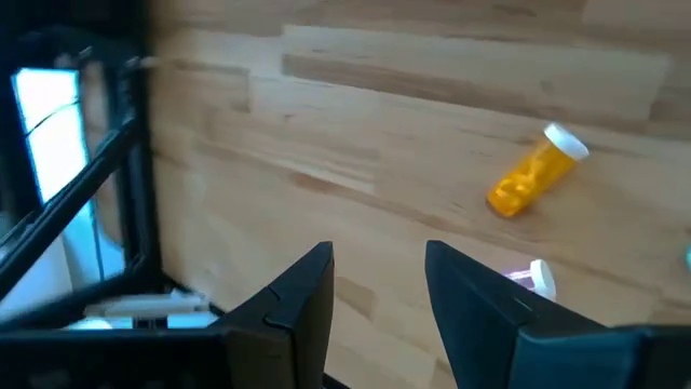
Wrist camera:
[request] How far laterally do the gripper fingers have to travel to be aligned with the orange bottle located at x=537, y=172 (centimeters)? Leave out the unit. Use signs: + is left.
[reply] -10.8
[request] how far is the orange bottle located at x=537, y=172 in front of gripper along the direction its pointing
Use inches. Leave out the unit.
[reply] 4.8
